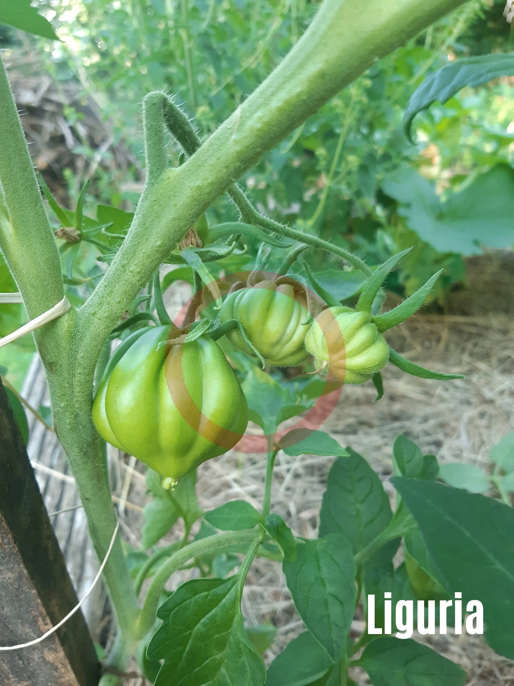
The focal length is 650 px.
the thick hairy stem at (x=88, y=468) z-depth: 30.7 centimetres.
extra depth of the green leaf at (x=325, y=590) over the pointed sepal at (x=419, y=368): 5.4 centimetres.
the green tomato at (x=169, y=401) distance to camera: 25.7 centimetres.
